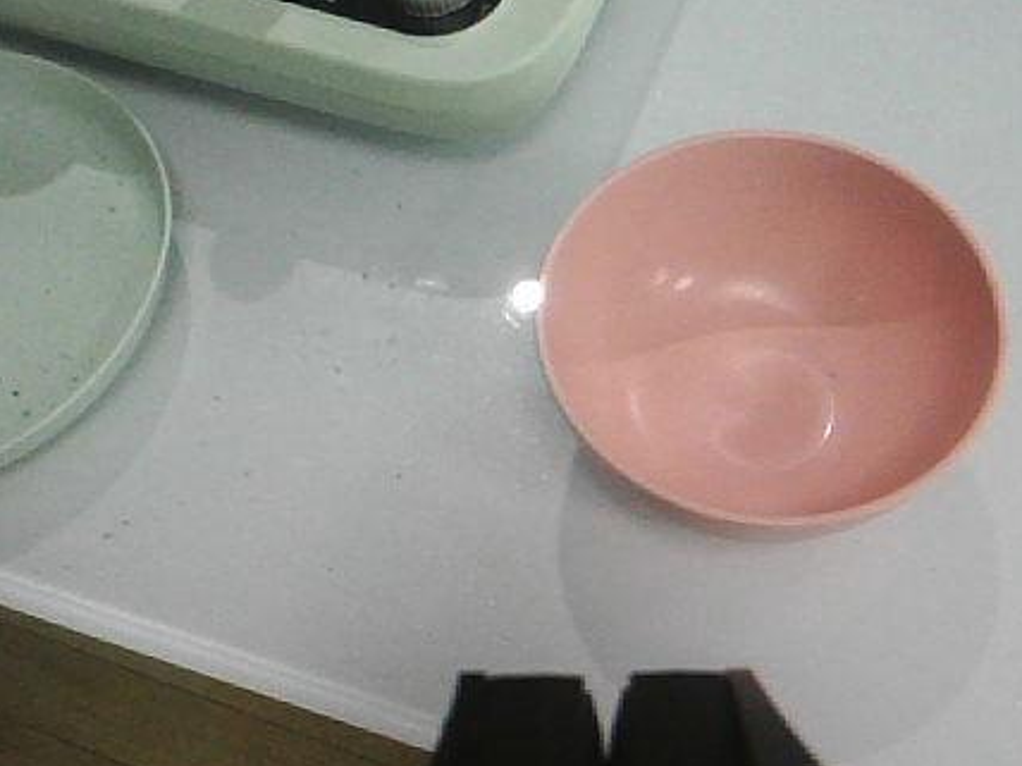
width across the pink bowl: 13 cm.
